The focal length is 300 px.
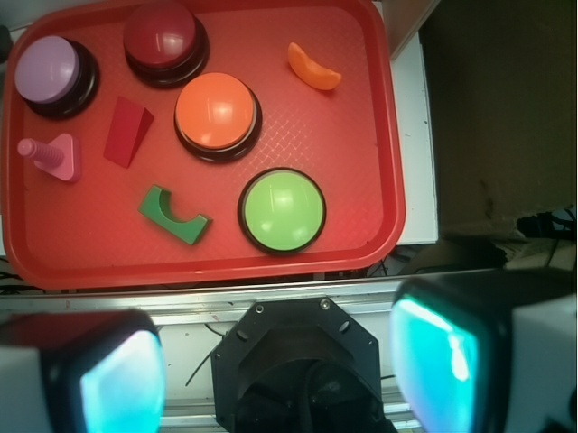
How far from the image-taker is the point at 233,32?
1.057 ft

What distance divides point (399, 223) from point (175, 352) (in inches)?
10.63

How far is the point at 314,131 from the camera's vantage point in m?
0.319

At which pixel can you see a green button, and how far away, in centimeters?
(282, 212), 26.9 centimeters

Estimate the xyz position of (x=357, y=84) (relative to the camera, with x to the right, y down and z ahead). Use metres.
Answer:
(0.091, -0.151, 0.323)

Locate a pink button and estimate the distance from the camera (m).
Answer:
(53,74), 0.279 m

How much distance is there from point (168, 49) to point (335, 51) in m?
0.178

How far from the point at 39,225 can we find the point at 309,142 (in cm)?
30.9

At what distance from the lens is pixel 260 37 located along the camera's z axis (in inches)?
12.72

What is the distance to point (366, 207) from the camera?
12.44 inches

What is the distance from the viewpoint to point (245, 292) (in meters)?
0.305

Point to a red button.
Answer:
[164, 38]

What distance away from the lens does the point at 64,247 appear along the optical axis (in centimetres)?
31.0

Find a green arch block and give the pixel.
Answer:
(170, 217)

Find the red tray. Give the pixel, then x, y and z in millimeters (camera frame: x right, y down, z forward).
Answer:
[361,226], at (92, 6, 315)

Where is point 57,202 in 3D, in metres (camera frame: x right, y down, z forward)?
(-0.237, -0.020, 0.312)

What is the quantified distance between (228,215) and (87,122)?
0.189 metres

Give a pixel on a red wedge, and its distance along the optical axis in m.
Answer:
(125, 133), 0.308 m

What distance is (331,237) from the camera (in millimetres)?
313

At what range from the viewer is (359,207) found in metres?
0.316
